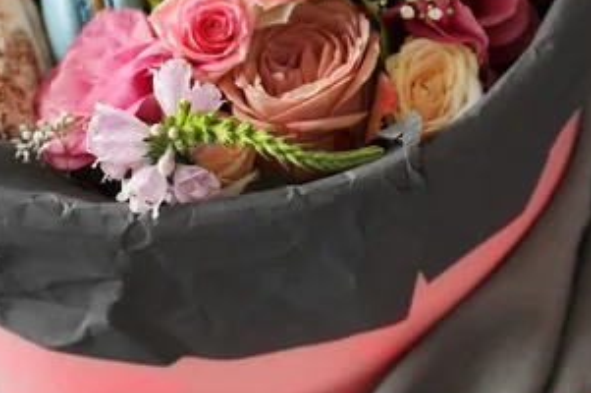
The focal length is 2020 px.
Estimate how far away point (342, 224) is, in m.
0.61
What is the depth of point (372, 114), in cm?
64.2
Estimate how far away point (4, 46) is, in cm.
68.7
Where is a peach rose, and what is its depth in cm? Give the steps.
Location: (309, 73)
Edge pixels: (252, 122), (368, 20)
Size in the image = √((368 - 252)² + (122 - 20)²) = 154 px
Actual size ≈ 4.9 cm
Distance from the camera = focal length × actual size / size in the image = 2020 × 4.9 / 154 = 64.3 cm
